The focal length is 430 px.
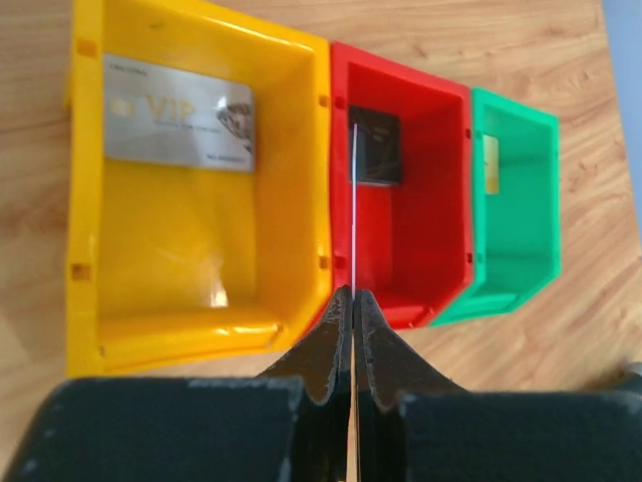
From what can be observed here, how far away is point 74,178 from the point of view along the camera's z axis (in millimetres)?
177

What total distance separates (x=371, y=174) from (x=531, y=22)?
1.073 ft

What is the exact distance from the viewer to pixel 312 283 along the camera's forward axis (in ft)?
0.776

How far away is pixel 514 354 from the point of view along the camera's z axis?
45.8 cm

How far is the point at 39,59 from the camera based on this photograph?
9.32 inches

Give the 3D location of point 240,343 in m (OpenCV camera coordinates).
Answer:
(-0.045, 0.058, 0.247)

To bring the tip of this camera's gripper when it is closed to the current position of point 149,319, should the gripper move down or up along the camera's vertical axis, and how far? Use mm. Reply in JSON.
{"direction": "down", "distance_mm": 24}

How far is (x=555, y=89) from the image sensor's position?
0.508 metres

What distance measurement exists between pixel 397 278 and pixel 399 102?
0.454 ft

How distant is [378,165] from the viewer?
331mm

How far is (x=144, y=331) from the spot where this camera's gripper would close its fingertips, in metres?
0.128

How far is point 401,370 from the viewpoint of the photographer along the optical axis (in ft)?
0.259

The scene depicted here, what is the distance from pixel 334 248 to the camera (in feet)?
0.780

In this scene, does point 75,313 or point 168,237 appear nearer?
point 75,313

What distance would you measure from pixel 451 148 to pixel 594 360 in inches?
17.28

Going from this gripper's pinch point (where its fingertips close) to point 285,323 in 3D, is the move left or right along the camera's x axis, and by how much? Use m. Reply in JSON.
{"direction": "left", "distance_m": 0.032}

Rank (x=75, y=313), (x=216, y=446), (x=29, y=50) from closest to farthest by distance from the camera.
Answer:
(x=216, y=446)
(x=75, y=313)
(x=29, y=50)

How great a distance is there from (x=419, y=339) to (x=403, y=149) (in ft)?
0.549

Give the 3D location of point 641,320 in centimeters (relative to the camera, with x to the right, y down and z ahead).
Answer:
(50.9, 12.7, 64.1)

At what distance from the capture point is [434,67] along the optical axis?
39.6 cm

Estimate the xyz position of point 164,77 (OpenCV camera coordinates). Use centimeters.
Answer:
(-8.8, -9.2, 25.4)

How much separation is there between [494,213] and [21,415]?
38.5cm

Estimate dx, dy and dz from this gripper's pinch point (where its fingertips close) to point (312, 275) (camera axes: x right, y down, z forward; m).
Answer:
(-0.016, 0.000, 0.088)

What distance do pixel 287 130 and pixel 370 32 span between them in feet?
0.507

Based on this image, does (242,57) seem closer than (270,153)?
Yes

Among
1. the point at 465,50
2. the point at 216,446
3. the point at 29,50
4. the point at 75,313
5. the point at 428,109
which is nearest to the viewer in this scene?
the point at 216,446

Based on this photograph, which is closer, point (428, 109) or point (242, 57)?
point (242, 57)
